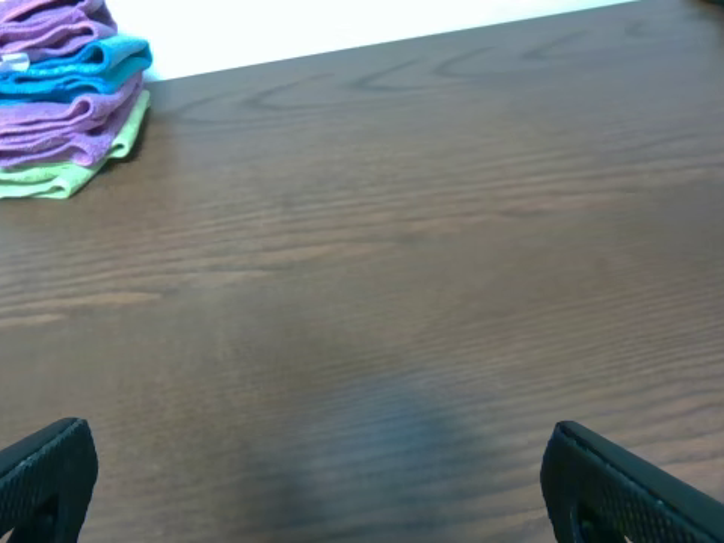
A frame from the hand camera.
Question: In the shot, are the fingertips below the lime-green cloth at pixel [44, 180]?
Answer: Yes.

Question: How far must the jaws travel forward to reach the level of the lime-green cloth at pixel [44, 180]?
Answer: 32.3 cm more.

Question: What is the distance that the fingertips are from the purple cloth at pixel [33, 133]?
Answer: I'd put it at 39.9 cm.

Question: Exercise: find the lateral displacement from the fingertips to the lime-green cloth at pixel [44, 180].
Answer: Approximately 22.3 cm left.

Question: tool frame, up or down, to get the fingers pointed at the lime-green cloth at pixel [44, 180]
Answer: Go down.

